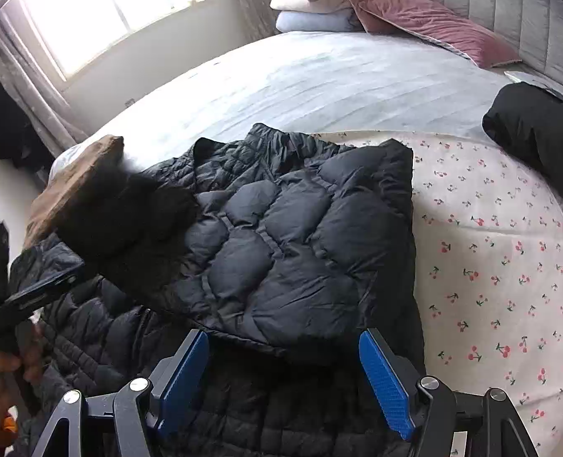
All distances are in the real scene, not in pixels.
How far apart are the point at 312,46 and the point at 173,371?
1.143 m

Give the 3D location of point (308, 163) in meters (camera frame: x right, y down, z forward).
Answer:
(0.033, -0.082, 0.312)

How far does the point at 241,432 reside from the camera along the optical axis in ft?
0.523

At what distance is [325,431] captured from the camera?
143 mm

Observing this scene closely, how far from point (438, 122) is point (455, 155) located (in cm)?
10.5

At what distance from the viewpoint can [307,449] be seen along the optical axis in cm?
13.7

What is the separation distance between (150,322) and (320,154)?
282mm

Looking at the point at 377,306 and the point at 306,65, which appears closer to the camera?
the point at 377,306

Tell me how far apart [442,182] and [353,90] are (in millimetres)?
335

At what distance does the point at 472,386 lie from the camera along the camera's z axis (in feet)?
0.486

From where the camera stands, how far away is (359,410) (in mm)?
147

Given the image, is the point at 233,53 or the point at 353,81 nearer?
the point at 353,81

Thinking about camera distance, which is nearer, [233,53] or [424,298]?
[424,298]

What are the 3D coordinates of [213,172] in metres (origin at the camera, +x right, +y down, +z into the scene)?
(-0.105, -0.089, 0.382)

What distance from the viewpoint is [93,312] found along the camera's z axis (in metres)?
0.249

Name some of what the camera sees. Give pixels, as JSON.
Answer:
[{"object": "black jacket", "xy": [284, 248]}, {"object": "bed", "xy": [513, 264]}]

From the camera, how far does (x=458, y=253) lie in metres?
0.230

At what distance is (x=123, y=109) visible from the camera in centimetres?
176.7
